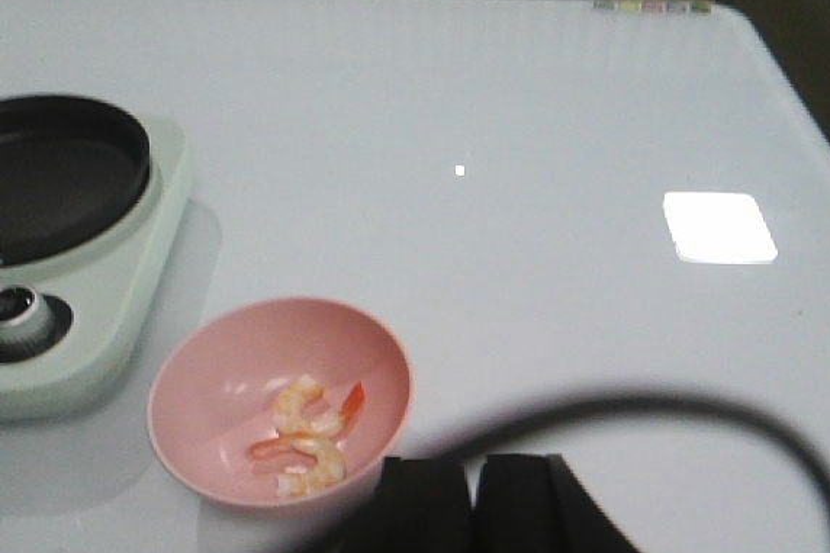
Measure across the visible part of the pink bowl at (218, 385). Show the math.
True size: about 13.0 cm
Edge pixels: (150, 402), (409, 402)
Apparent size = 409 - 150 = 259 px
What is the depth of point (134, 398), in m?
0.433
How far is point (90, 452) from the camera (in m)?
0.409
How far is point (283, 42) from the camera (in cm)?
72.2
